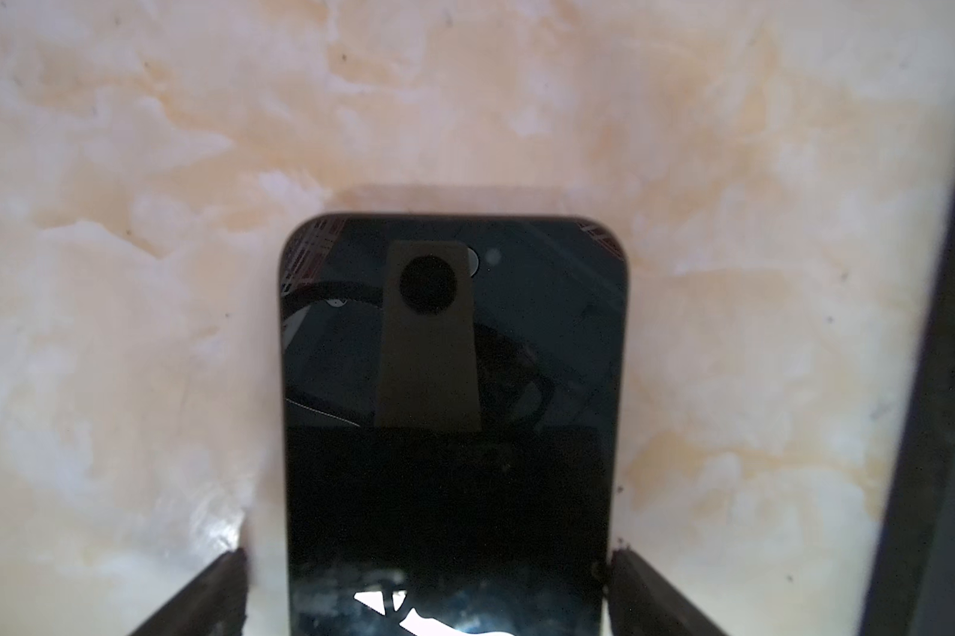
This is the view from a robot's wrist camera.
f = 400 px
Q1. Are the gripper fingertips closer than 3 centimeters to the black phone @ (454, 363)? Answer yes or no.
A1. no

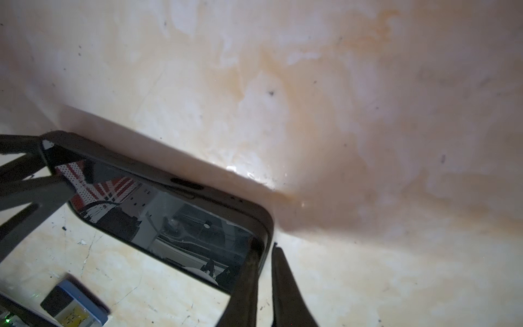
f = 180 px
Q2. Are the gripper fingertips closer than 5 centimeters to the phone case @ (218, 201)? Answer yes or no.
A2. yes

